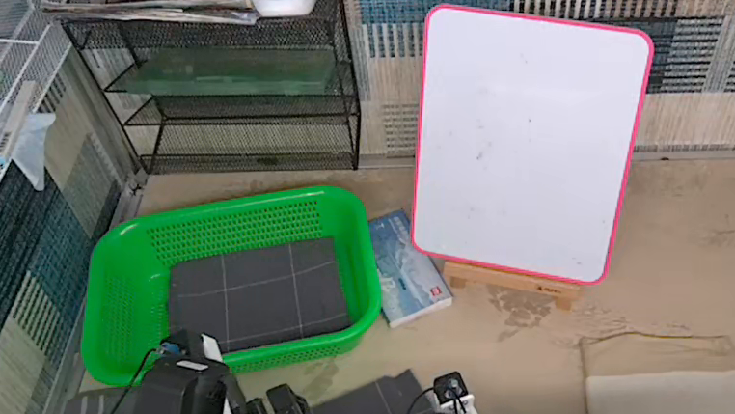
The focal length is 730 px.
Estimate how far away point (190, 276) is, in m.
1.061
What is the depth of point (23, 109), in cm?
80.5
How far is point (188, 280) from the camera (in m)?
1.054
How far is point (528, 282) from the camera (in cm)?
100.9
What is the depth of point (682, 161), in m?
1.236
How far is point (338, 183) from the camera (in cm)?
120.1
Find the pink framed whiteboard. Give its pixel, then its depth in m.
(493, 151), 0.956 m
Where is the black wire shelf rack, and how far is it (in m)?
(275, 91), 0.953 m
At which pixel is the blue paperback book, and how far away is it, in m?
(415, 288), 1.046 m
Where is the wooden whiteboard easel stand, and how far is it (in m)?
(564, 294), 0.999 m
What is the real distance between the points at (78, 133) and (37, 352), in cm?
34.1
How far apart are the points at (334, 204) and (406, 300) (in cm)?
17.7
